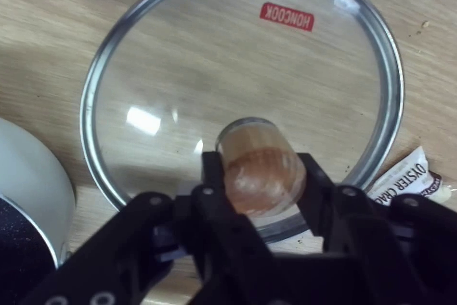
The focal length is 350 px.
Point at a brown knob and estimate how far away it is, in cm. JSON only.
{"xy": [263, 164], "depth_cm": 14.8}
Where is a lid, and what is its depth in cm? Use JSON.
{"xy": [254, 38], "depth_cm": 25.9}
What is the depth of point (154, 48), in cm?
25.1
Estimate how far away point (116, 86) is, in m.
0.259
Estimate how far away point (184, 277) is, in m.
0.356
